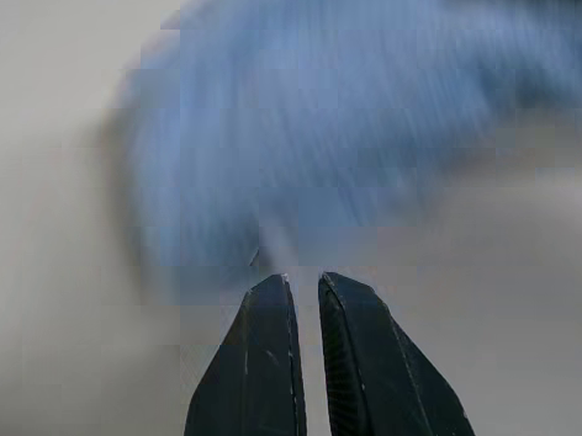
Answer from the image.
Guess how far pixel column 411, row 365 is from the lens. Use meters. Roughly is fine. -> 0.07 m
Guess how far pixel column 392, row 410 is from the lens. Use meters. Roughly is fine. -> 0.06 m
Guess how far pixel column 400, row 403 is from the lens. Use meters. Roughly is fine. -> 0.06 m
